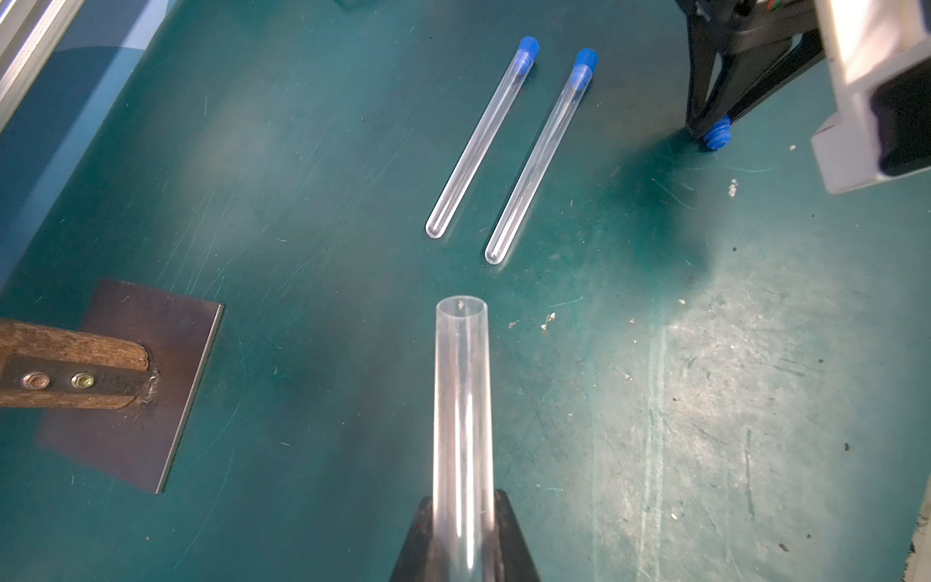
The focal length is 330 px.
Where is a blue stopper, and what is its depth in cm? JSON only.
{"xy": [528, 49], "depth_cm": 24.3}
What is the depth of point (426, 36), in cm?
27.7
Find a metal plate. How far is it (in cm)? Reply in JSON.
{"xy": [124, 441], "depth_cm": 25.2}
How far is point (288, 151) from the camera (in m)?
0.28
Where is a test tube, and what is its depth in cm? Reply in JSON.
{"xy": [586, 59], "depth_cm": 23.3}
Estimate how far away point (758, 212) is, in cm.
20.1
